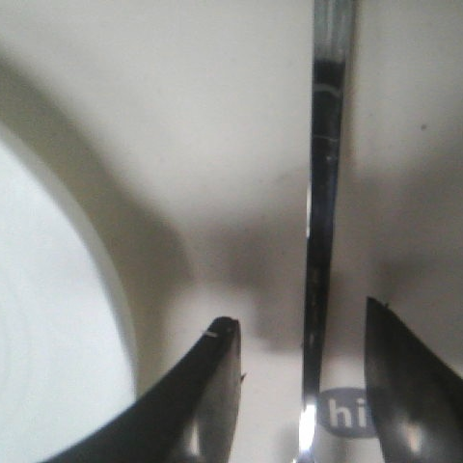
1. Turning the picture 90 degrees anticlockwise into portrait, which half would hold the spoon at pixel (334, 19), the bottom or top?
top
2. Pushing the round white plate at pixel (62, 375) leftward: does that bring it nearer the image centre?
no
